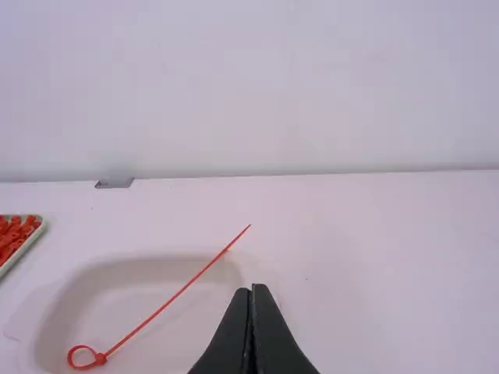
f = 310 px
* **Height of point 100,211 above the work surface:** 0.0 cm
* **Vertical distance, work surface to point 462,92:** 14.3 cm
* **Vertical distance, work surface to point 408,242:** 0.0 cm
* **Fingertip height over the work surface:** 19.3 cm
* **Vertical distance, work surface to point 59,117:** 11.4 cm
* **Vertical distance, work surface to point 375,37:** 23.1 cm
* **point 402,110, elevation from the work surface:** 11.3 cm
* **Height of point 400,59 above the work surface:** 19.9 cm
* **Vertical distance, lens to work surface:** 27.1 cm
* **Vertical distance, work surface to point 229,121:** 9.8 cm
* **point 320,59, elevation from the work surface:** 20.0 cm
